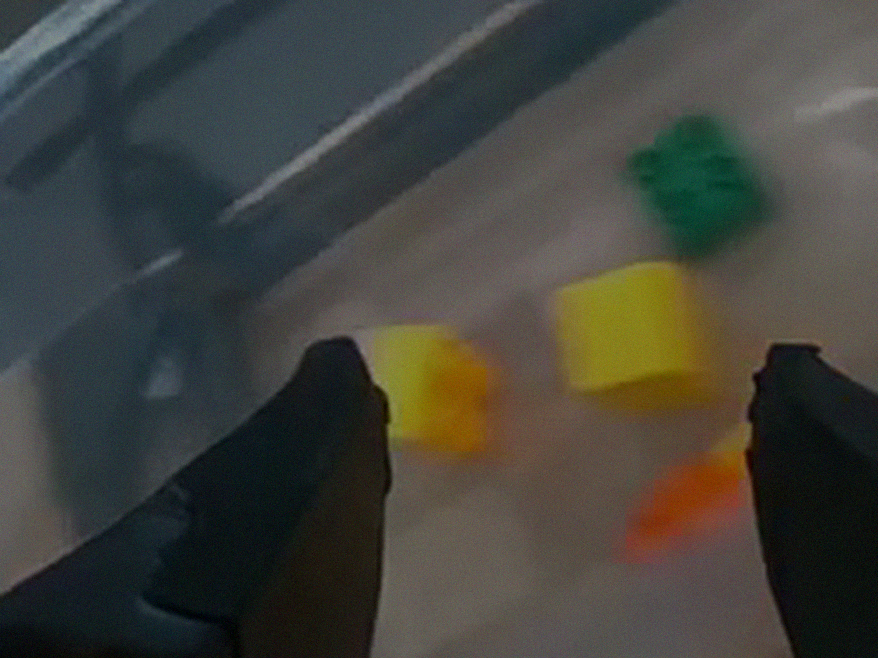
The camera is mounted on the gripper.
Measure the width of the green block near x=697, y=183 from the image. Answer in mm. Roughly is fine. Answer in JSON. {"estimate_mm": 32}
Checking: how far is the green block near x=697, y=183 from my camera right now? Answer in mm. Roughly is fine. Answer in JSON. {"estimate_mm": 312}
